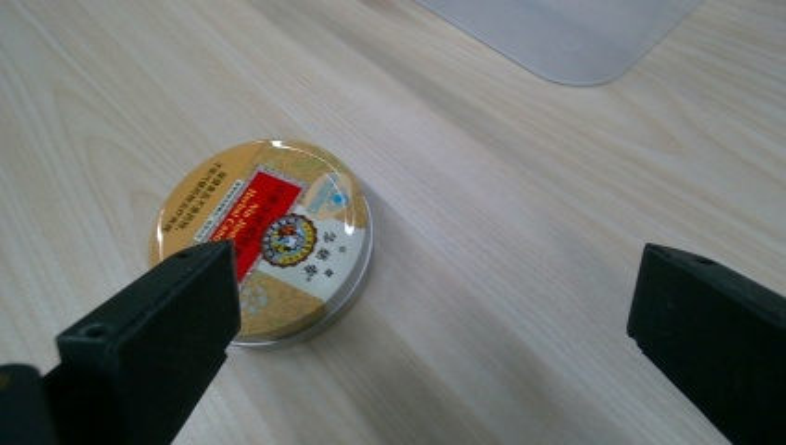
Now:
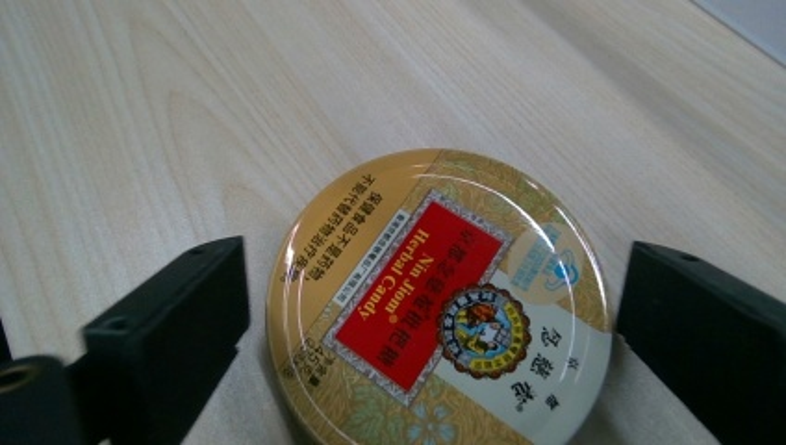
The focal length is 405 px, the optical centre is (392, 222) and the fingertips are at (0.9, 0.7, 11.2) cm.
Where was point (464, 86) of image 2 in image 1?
[304, 104]
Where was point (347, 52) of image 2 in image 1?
[221, 93]
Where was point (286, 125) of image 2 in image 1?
[177, 147]
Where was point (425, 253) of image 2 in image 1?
[253, 202]
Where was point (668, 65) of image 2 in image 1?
[445, 72]
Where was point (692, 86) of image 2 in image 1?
[460, 83]
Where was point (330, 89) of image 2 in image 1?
[209, 119]
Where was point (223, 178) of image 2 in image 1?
[131, 190]
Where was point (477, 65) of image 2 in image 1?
[314, 89]
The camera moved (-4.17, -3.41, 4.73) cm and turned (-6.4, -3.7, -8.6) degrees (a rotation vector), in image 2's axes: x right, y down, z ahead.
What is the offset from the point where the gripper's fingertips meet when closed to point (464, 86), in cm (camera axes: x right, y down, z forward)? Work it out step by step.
In image 1: (304, 104)
Lens distortion: small
Without the rotation = (304, 104) rotated by (6.4, 3.7, 8.6) degrees = (350, 44)
Parallax in x = 350 - 464 = -114 px
Pixels from centre = 350 - 392 = -42 px
Depth = (focal length · move right - pixels from centre · move ahead) / parallax = (405 · (-4.17) - (-42) · 4.73) / (-114) = (-1688.85 - (-198.66)) / (-114) = -1490.19 / (-114) = 13.1 cm
Right of the camera = (x - centre x) · depth / focal length = (464 - 392) · 13.1 / 405 = 2.3 cm
Down from the camera = (y - centre y) · depth / focal length = (86 - 222) · 13.1 / 405 = -4.4 cm
From the fingertips = (right, down, depth) - fingertips = (2.3, -4.4, 13.1) - (0.9, 0.7, 11.2) = (1.4, -5.1, 1.9) cm
If I closed now, would that point be between the fingertips? no
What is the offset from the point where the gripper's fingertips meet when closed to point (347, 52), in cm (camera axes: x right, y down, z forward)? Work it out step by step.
In image 1: (221, 93)
Lens distortion: small
Without the rotation = (221, 93) rotated by (6.4, 3.7, 8.6) degrees = (269, 22)
Parallax in x = 269 - 347 = -78 px
Pixels from centre = 269 - 392 = -123 px
Depth = (focal length · move right - pixels from centre · move ahead) / parallax = (405 · (-4.17) - (-123) · 4.73) / (-78) = (-1688.85 - (-581.79)) / (-78) = -1107.06 / (-78) = 14.2 cm
Right of the camera = (x - centre x) · depth / focal length = (347 - 392) · 14.2 / 405 = -1.6 cm
Down from the camera = (y - centre y) · depth / focal length = (52 - 222) · 14.2 / 405 = -6.0 cm
From the fingertips = (right, down, depth) - fingertips = (-1.6, -6.0, 14.2) - (0.9, 0.7, 11.2) = (-2.5, -6.7, 3.0) cm
If I closed now, would that point be between the fingertips? no
